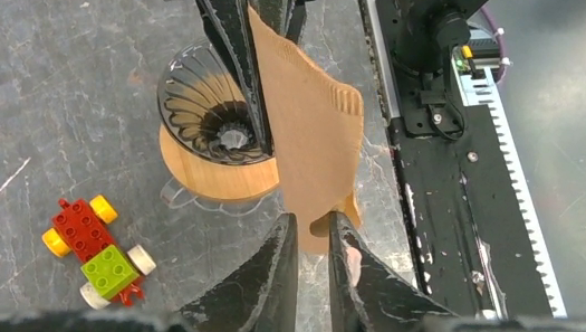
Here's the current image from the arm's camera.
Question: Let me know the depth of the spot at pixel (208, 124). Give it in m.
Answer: 0.401

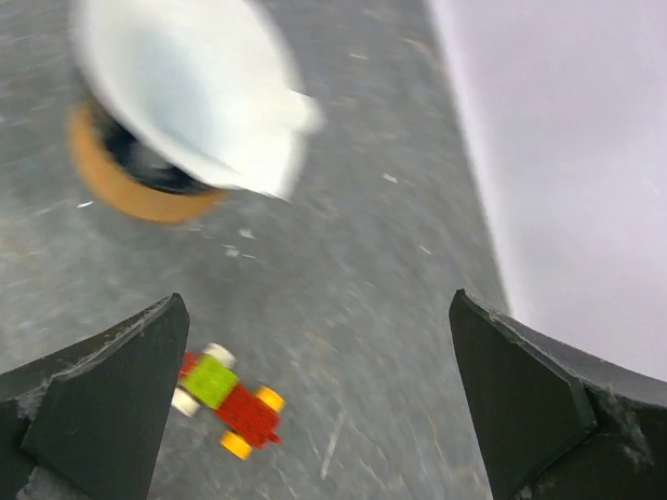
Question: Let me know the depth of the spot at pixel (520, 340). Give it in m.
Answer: 0.103

